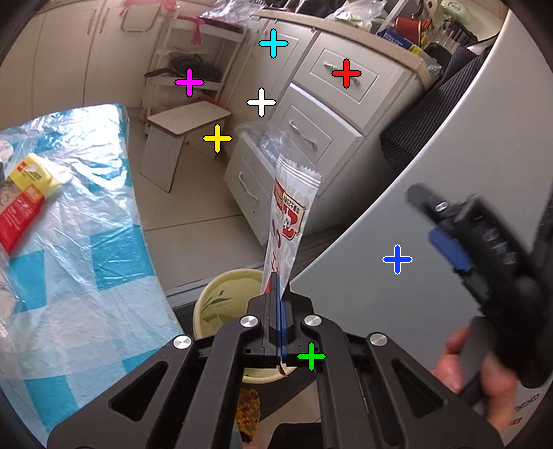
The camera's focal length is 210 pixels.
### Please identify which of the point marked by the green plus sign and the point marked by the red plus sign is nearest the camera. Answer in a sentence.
Looking at the point marked by the green plus sign and the point marked by the red plus sign, the camera sits closer to the point marked by the green plus sign.

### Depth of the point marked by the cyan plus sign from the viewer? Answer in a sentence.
The camera is separated from the point marked by the cyan plus sign by 59.4 centimeters.

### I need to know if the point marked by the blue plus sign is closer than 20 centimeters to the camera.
no

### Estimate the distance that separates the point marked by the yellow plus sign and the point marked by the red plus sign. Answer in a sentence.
The distance separating the point marked by the yellow plus sign and the point marked by the red plus sign is roughly 65.0 centimeters.

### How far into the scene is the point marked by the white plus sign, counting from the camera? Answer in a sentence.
Seen from the camera, the point marked by the white plus sign lies at a depth of 70.9 centimeters.

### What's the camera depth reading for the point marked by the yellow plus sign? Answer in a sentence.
Measured from the camera, the point marked by the yellow plus sign is 90.1 centimeters away.

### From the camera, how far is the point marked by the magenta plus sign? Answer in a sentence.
The depth at the point marked by the magenta plus sign is 76.2 centimeters.

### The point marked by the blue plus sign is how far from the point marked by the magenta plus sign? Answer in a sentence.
Measured in 3D, the distance from the point marked by the magenta plus sign to the point marked by the blue plus sign is 102.8 centimeters.

